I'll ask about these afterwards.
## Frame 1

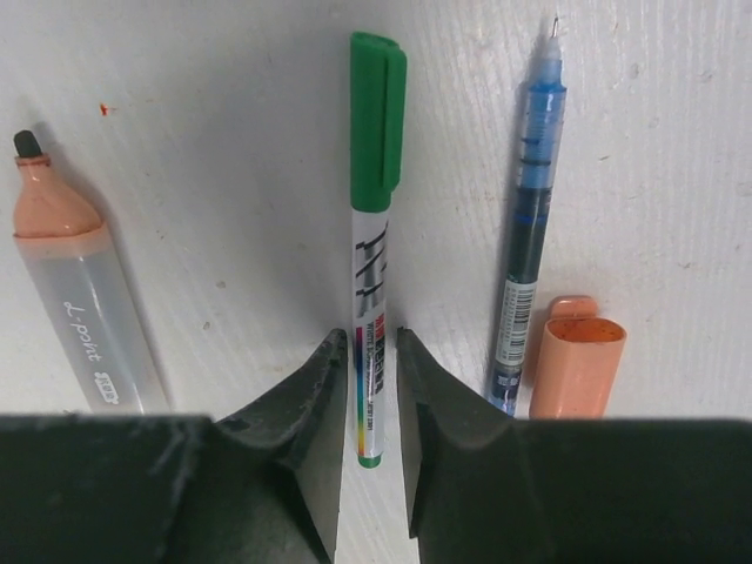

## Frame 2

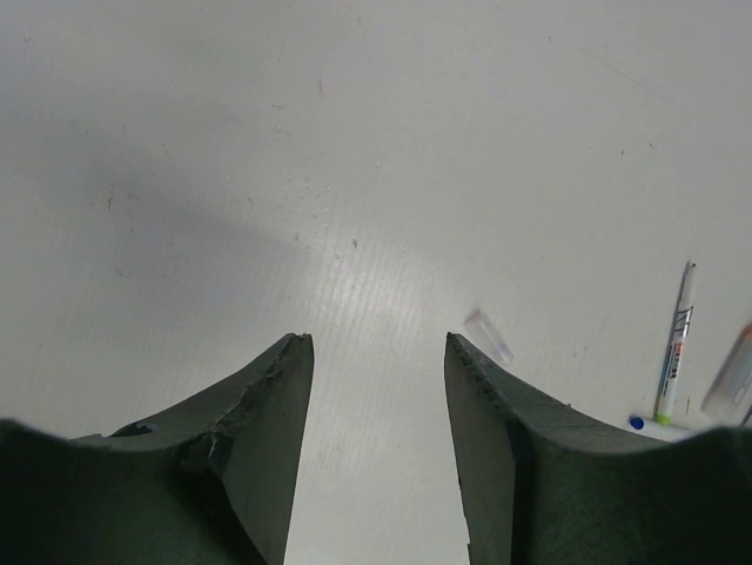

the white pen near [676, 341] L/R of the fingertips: right
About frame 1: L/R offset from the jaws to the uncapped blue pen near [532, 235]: right 0.044 metres
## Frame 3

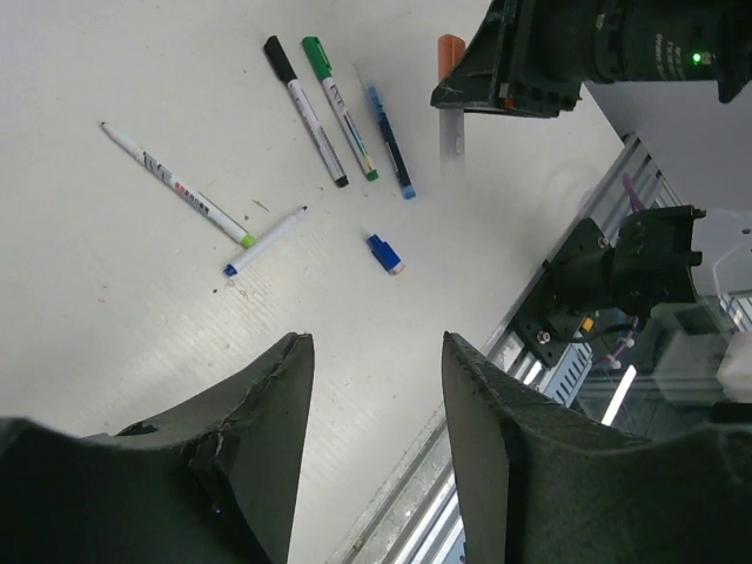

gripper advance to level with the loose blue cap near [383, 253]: 0.198 metres
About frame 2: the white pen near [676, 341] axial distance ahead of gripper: 0.122 metres
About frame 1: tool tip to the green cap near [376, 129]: 0.068 metres
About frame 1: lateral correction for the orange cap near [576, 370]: right
